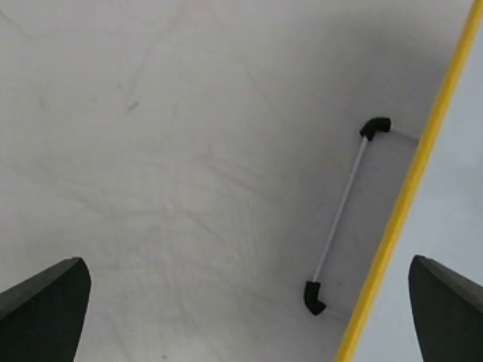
Q: For the whiteboard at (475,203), what's the left/right correction for the gripper, in mm? A rough figure will do. Count right as positive.
A: 128
Q: how far forward must the claw go to be level with the whiteboard
Measure in mm. A rough figure will do.
A: 116
